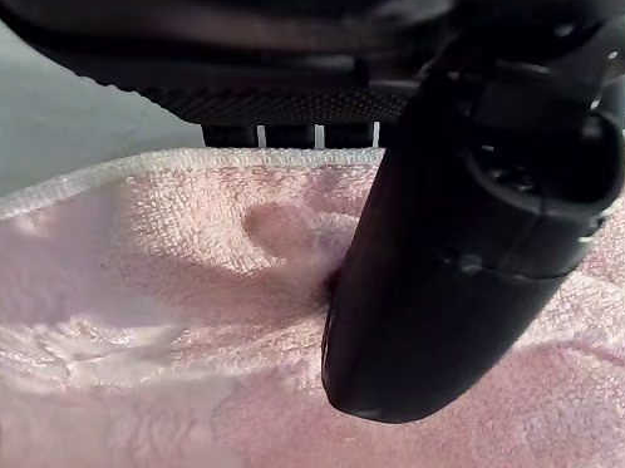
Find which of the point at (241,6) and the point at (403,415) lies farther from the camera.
the point at (403,415)
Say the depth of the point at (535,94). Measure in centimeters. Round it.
5 cm
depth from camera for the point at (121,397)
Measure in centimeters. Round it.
13 cm
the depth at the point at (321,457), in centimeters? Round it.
12 cm
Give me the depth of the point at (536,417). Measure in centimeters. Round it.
10 cm
